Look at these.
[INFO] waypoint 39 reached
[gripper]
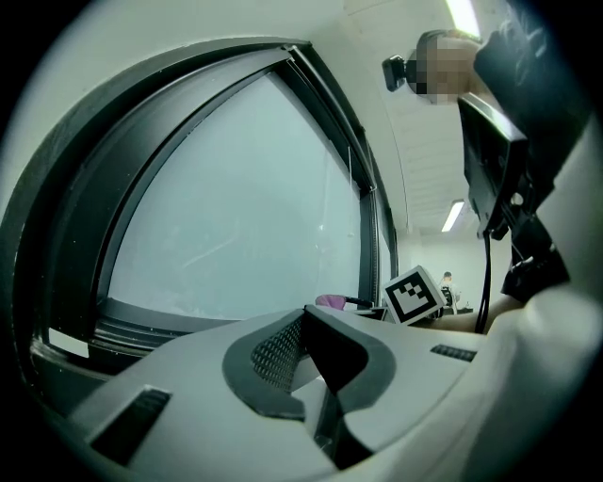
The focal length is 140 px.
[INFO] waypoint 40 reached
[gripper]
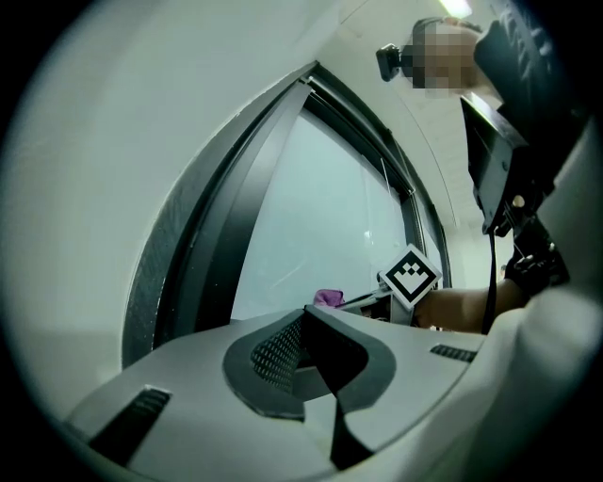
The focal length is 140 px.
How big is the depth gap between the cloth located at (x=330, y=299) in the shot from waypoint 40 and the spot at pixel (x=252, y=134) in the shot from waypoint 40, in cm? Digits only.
6.9
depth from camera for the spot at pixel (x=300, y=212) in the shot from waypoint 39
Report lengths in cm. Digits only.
35.6
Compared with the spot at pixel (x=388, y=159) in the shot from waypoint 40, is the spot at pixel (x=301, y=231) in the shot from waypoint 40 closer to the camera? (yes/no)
Yes.
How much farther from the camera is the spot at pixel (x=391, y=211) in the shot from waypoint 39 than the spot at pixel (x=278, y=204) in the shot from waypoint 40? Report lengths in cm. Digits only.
196.0
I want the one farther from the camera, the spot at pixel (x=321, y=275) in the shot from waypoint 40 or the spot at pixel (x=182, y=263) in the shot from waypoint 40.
spot at pixel (x=321, y=275) in the shot from waypoint 40
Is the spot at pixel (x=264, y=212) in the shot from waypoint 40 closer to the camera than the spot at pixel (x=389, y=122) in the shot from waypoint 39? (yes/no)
Yes.
